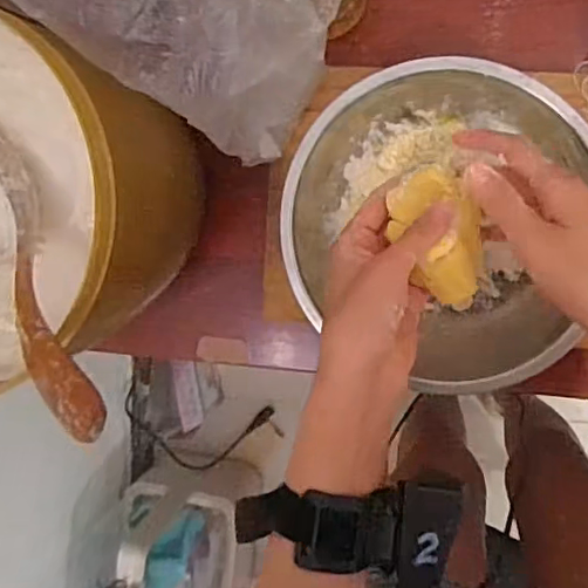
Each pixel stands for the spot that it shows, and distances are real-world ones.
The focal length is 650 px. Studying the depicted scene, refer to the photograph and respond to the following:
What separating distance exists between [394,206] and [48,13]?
22.1 centimetres

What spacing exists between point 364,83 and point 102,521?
3.558 ft

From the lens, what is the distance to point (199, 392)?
4.280 feet

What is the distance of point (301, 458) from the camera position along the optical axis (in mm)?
362

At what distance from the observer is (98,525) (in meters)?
1.272

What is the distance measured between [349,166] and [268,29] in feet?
0.655

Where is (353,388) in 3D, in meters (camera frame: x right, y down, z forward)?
(0.034, 0.048, 0.363)

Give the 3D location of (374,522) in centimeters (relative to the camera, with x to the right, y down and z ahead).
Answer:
(4.4, 11.6, 36.2)

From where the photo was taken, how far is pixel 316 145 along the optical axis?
0.438m

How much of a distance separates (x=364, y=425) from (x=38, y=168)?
27.7 centimetres

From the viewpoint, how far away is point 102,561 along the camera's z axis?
127.3 centimetres

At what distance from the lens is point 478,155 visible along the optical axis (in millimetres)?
363

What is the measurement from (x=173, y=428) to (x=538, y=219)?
1.060m

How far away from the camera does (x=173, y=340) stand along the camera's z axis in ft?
1.866

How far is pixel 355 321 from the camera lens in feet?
1.195

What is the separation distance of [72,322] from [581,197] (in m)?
0.281

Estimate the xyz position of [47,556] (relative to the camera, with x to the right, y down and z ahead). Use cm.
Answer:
(-38.8, 40.7, 116.5)

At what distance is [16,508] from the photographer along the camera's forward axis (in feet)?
3.672
